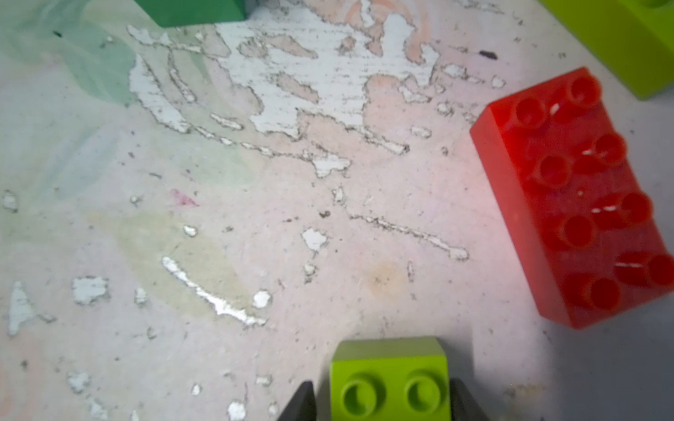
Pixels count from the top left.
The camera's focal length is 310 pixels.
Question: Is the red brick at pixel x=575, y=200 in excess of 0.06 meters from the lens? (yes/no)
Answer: Yes.

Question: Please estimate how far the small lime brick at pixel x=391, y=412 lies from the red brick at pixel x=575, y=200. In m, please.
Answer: About 0.073 meters, straight-line.

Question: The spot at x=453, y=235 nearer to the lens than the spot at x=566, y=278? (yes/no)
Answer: No.

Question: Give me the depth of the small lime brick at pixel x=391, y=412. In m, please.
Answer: Depth: 0.077 meters.

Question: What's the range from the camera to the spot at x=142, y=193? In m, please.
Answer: 0.116 meters or so.

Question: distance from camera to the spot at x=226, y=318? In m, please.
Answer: Maybe 0.107 meters.

